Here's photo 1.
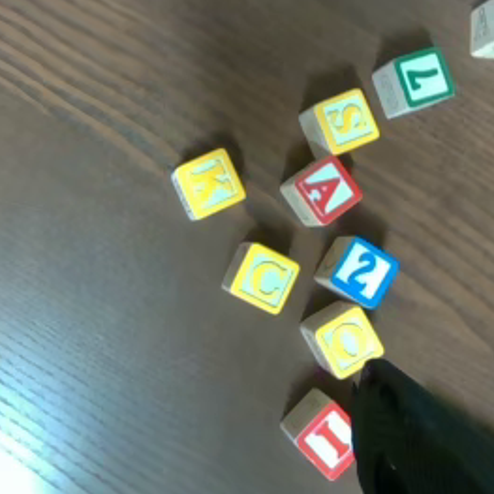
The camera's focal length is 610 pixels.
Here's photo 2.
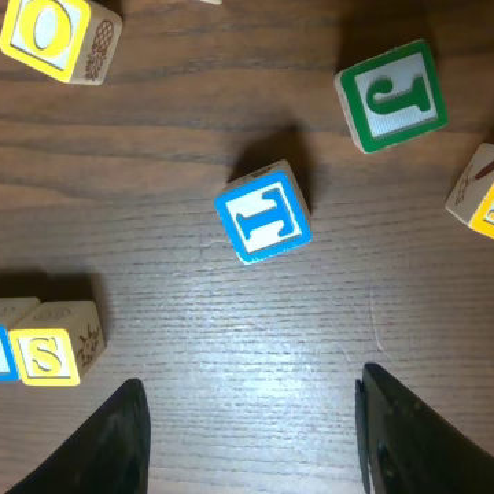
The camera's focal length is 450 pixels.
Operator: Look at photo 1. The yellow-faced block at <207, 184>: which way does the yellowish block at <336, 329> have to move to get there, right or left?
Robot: left
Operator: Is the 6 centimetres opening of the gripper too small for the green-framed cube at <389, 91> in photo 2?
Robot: No
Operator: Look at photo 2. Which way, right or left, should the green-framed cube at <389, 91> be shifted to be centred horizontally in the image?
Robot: left
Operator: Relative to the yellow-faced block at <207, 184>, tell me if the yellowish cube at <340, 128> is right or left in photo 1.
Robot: right
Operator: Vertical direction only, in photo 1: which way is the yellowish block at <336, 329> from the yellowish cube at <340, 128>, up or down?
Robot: down
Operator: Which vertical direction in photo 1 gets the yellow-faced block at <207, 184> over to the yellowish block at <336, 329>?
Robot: down
